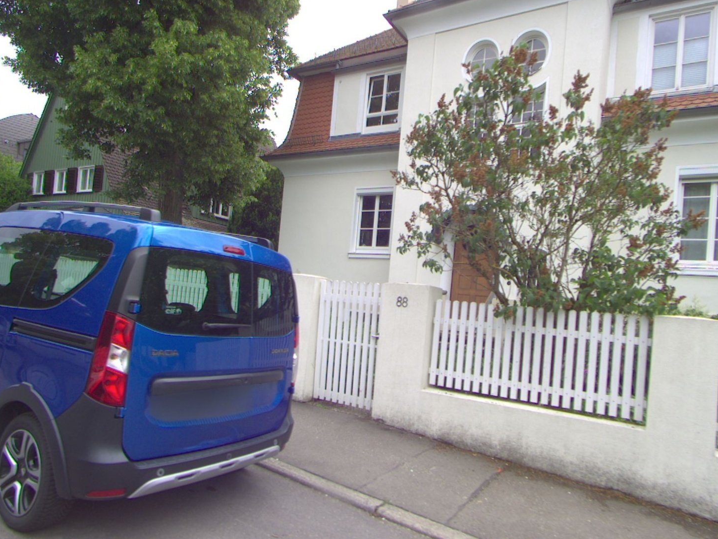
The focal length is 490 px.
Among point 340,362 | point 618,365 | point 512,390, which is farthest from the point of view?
point 340,362

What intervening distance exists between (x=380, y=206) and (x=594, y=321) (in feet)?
29.8

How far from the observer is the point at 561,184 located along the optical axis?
4.66 meters

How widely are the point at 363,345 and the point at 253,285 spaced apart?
303 centimetres

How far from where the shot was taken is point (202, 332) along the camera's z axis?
112 inches

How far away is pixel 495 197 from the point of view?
4.51 meters

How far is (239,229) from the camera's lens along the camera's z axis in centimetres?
2132

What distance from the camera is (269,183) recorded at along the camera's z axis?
20573 millimetres

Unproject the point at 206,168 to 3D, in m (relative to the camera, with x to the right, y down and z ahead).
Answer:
(-3.65, -2.32, 11.99)

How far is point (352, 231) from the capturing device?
531 inches

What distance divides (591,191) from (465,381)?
2266mm

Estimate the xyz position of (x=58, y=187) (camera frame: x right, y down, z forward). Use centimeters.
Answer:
(-1325, -344, 2215)

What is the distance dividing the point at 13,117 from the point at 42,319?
141ft

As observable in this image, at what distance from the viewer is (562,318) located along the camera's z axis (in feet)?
15.7

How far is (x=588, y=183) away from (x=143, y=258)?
3637mm

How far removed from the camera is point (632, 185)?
4.26 m

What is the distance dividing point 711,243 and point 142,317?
10.3m

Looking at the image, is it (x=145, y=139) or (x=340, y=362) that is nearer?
(x=340, y=362)

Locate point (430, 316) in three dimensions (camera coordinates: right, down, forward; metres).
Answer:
(0.81, 0.51, 5.48)

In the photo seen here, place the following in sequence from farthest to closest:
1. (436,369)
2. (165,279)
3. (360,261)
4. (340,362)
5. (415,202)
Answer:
(360,261) → (415,202) → (340,362) → (436,369) → (165,279)

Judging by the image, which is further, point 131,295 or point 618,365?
point 618,365

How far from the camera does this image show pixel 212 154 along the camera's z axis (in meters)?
12.1

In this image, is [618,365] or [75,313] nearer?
[75,313]
